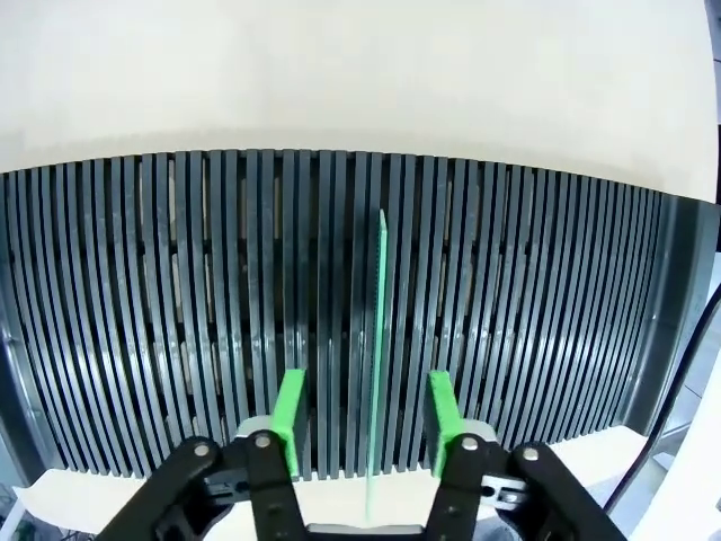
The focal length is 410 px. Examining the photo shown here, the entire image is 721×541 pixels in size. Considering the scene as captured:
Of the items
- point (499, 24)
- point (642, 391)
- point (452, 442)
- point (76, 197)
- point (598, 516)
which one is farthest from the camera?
point (642, 391)

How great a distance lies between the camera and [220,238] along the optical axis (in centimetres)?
17.0

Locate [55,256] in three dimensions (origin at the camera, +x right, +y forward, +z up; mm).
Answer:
(-148, 156, 12)

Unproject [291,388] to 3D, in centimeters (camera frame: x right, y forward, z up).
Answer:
(-2.3, 13.2, -3.6)

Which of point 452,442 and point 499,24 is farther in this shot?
point 499,24

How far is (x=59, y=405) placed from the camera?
0.173 meters

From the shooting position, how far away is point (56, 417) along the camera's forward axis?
0.572ft

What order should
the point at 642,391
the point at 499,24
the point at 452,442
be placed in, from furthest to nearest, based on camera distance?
the point at 642,391
the point at 499,24
the point at 452,442

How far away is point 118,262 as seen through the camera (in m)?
0.162

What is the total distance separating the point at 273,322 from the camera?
7.28 inches

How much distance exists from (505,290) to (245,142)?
0.498 feet

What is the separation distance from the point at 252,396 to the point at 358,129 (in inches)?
5.71

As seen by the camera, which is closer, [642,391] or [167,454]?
[167,454]

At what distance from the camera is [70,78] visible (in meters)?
0.150

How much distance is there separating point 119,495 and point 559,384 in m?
0.307

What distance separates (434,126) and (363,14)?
7.0cm

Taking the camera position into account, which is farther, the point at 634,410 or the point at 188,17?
the point at 634,410

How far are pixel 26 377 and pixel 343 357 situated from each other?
0.180 m

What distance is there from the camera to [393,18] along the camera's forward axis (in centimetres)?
17.5

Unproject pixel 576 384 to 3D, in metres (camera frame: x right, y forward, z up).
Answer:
(0.142, 0.233, -0.068)

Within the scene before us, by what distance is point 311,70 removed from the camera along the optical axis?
6.95 inches

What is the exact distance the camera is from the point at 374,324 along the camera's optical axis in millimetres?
191

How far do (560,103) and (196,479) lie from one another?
252 mm
